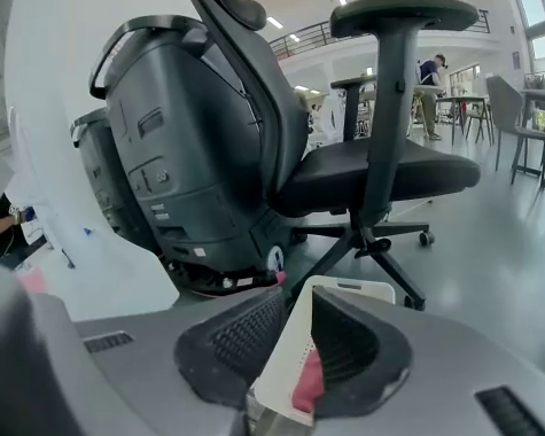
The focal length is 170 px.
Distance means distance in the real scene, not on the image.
**For the log: distance between the spot at (274, 166) and the spot at (327, 181)? A rough figure will do.**
About 11 cm.

**Let me know the depth of the spot at (250, 358). A rough figure will do.**
About 8 cm.

**How far is the spot at (267, 327) from where the picture was taken? A rough figure will do.**
About 10 cm.

**Does the spot at (274, 166) fall at a range of less than 20 cm from the camera? (yes/no)**
No.

**depth from camera for the spot at (431, 127)
A rough figure will do.**
About 200 cm.

**Range to the spot at (430, 171)? A rough figure will do.**
About 24 cm.

